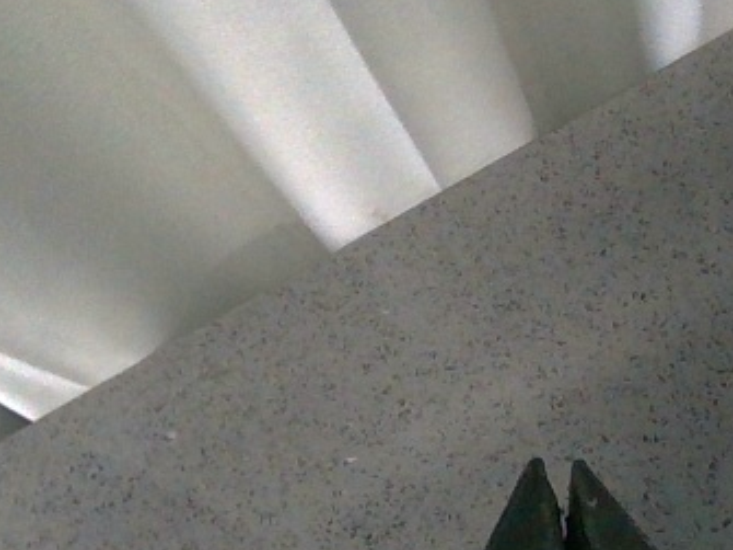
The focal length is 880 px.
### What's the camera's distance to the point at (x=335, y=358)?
384 mm

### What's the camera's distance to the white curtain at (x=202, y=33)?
311 mm

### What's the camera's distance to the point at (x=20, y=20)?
326 mm

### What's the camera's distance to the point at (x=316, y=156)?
367 mm

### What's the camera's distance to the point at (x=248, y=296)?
448 mm

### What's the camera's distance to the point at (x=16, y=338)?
377 mm

